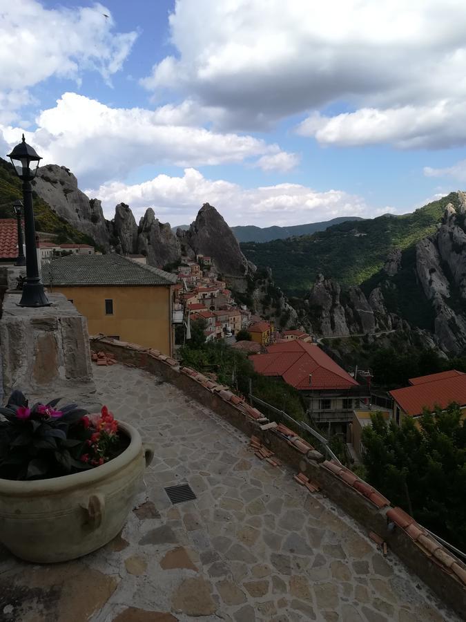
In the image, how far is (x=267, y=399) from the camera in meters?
13.9

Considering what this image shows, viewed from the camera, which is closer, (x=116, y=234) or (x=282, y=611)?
(x=282, y=611)

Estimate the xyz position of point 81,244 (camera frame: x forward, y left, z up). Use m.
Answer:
(52.22, 20.06, 8.84)

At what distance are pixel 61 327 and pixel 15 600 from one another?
6.11ft

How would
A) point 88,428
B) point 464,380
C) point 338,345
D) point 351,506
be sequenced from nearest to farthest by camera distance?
point 88,428
point 351,506
point 464,380
point 338,345

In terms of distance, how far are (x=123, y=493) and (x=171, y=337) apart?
15.6 metres

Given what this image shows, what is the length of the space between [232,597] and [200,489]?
1385mm

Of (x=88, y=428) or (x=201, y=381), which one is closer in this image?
(x=88, y=428)

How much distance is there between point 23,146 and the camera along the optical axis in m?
4.71

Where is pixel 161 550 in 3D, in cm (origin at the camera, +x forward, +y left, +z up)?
(298, 54, -181)

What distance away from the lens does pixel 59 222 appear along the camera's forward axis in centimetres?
6125

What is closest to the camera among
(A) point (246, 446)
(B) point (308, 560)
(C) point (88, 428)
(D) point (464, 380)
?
(C) point (88, 428)

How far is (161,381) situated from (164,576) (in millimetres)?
4574

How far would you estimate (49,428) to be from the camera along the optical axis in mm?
2342

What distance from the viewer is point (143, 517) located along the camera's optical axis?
3414mm

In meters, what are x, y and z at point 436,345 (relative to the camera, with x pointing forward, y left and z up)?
(69.81, -36.12, -6.18)

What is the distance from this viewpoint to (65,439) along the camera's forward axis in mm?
2369

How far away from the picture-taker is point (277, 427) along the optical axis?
4816mm

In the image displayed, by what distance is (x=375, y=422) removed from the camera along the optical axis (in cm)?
1354

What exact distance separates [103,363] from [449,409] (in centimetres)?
1188

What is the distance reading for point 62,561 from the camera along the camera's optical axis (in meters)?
2.46

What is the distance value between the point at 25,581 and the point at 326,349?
63.3 metres

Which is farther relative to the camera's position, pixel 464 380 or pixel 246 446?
pixel 464 380
